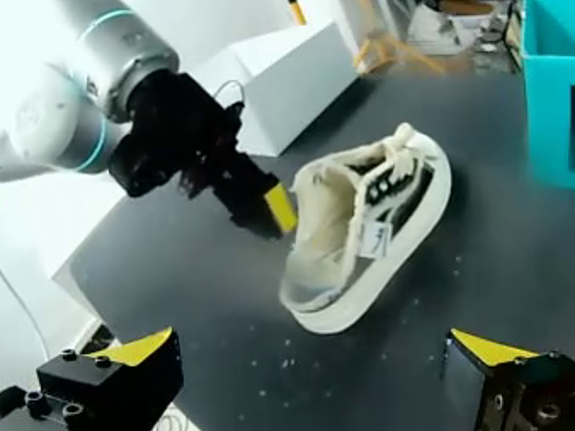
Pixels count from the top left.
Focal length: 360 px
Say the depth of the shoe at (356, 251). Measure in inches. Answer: 12
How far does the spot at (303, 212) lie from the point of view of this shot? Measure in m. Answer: 0.35
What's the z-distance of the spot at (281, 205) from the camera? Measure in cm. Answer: 31
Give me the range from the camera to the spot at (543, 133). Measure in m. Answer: 0.29
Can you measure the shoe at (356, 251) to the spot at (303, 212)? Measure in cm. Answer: 7
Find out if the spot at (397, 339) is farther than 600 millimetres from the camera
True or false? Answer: False
